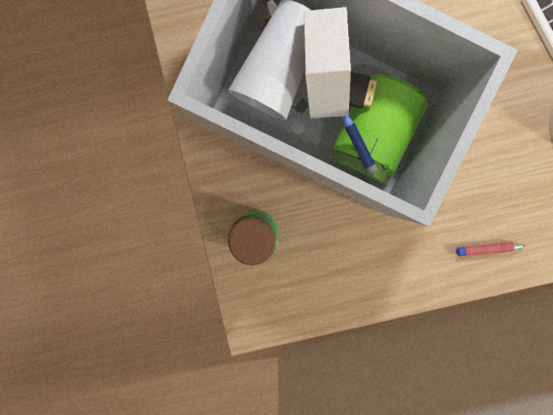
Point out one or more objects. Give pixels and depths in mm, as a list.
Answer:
- marker [359, 145]: 523 mm
- plug [361, 90]: 533 mm

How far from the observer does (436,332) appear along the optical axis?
143.7 cm

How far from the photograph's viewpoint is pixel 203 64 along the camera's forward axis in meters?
0.471

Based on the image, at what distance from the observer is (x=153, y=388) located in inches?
62.86

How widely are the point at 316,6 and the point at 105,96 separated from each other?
1199 millimetres

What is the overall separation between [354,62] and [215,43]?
8.78 inches

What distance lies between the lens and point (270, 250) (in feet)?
1.706

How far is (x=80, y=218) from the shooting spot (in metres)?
1.564

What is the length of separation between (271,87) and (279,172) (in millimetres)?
169

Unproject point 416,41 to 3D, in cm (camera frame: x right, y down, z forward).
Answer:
(16.1, -19.0, 50.7)

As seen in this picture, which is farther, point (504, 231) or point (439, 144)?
point (504, 231)

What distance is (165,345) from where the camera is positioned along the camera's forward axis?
158.8cm

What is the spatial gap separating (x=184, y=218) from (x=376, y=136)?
1.128 meters

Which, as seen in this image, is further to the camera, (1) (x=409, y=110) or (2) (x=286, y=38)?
(1) (x=409, y=110)

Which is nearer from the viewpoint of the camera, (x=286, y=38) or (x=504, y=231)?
(x=286, y=38)

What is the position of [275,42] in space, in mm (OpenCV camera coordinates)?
(-1, -178, 478)

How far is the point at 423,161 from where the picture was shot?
540mm

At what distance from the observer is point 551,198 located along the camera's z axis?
629 millimetres
